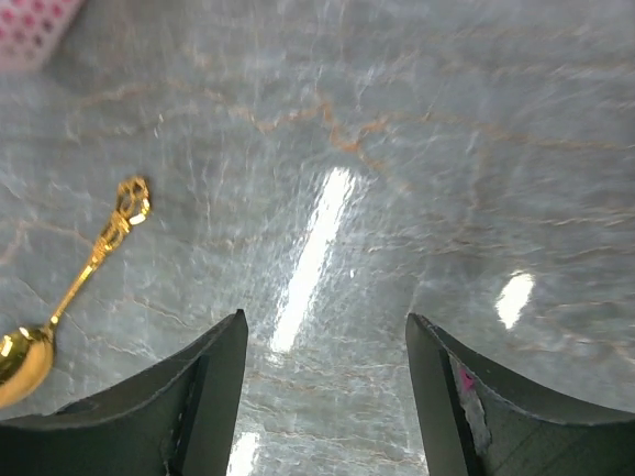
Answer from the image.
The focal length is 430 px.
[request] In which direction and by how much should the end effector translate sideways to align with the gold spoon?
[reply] Left 21.2 cm
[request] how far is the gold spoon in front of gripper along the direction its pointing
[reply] 5.8 cm
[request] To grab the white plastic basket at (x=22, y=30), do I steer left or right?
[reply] Left
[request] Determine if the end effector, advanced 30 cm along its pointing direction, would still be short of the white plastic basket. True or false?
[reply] False
